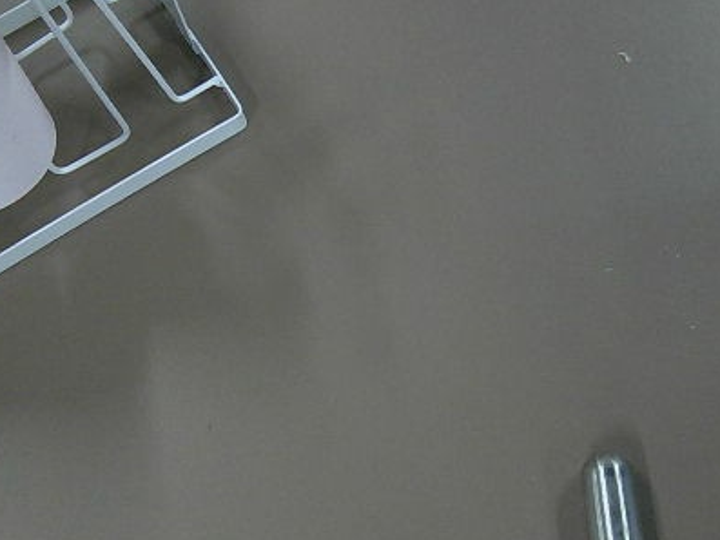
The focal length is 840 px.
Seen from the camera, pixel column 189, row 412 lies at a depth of 0.409 meters.
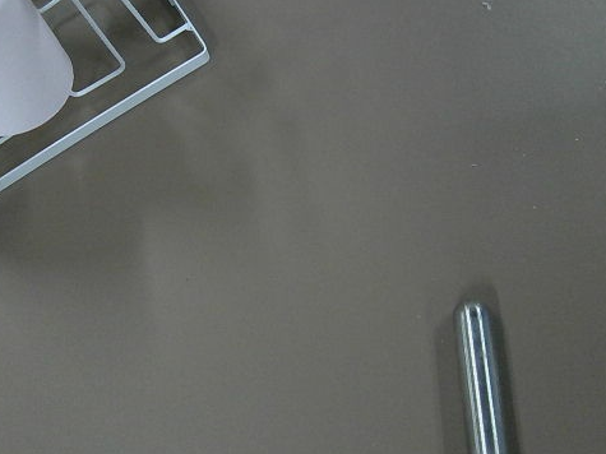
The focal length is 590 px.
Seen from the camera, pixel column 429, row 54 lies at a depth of 0.430 meters.
